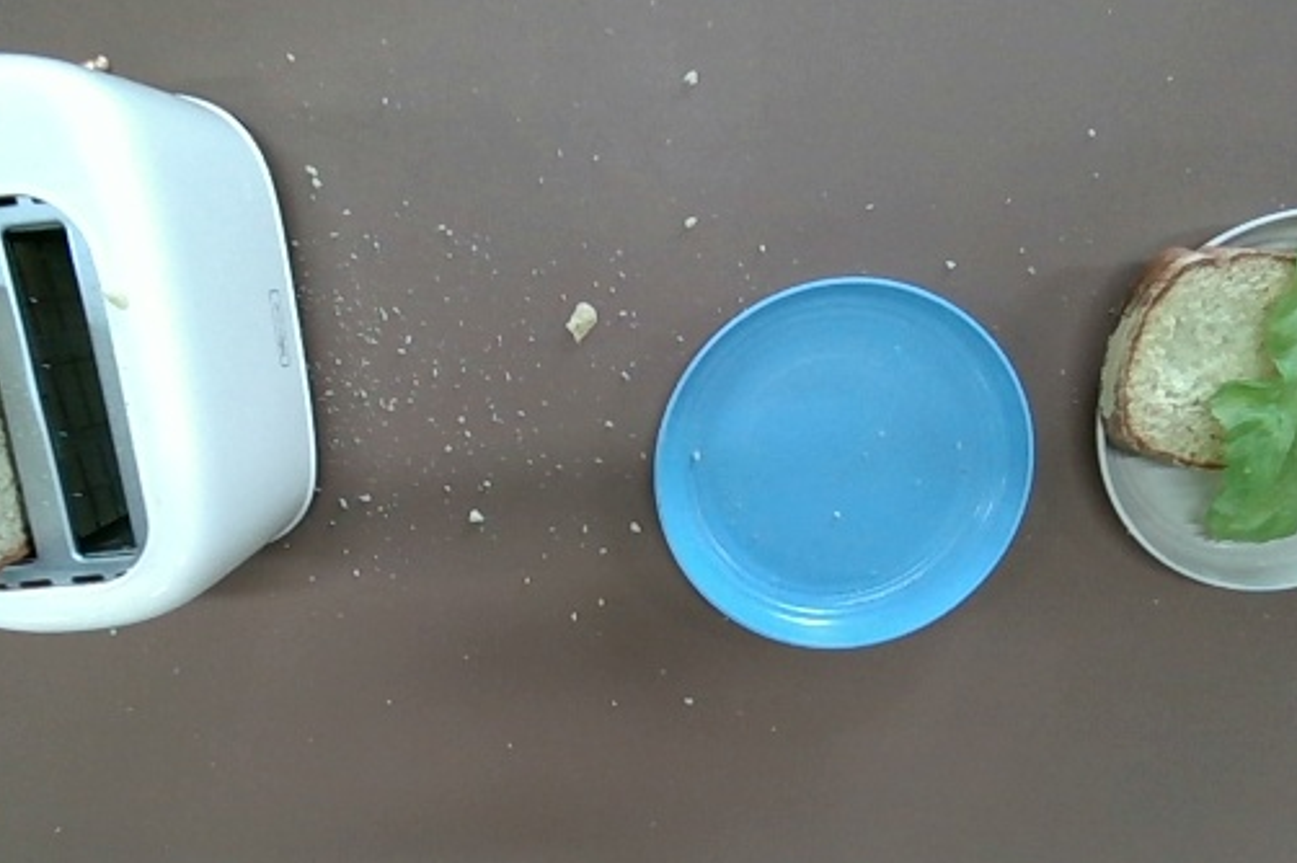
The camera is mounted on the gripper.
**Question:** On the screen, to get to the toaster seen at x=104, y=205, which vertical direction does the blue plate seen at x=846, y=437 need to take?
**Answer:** up

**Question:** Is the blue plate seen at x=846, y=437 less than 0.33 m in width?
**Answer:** yep

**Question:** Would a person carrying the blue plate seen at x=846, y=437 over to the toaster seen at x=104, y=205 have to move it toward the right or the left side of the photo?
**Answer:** left

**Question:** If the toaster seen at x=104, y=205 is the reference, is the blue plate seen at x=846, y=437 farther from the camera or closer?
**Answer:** farther

